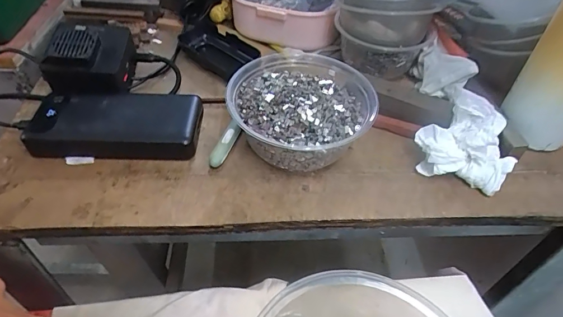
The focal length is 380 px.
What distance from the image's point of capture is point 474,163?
0.352 m

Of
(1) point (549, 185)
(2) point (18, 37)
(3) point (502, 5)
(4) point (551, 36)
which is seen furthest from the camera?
(2) point (18, 37)

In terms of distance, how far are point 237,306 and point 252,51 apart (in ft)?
0.977

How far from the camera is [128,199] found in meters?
0.333

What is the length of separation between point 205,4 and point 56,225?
35.4 centimetres

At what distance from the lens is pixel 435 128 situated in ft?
1.156

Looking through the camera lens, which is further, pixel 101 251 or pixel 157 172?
pixel 101 251

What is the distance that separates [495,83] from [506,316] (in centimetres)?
29.6

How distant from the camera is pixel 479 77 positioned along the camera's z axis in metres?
0.458

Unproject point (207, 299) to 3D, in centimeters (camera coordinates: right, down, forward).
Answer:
(-6.0, 11.4, 30.9)

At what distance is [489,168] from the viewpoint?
0.349m

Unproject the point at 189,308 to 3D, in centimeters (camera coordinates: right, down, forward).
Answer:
(-7.3, 11.9, 30.4)

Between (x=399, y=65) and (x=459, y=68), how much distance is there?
2.52 inches

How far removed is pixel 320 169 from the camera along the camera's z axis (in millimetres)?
363

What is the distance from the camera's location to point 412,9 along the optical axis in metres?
0.390

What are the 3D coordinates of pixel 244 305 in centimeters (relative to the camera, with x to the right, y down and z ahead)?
(-2.9, 11.5, 30.1)

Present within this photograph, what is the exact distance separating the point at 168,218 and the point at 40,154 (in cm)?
15.1

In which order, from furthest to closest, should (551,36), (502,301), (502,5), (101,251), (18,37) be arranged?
1. (101,251)
2. (18,37)
3. (502,301)
4. (502,5)
5. (551,36)

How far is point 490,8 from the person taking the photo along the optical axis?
0.416 metres

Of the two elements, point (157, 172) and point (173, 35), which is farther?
point (173, 35)

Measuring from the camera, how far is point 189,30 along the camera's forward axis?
521 mm

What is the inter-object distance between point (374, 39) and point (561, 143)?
0.216 meters
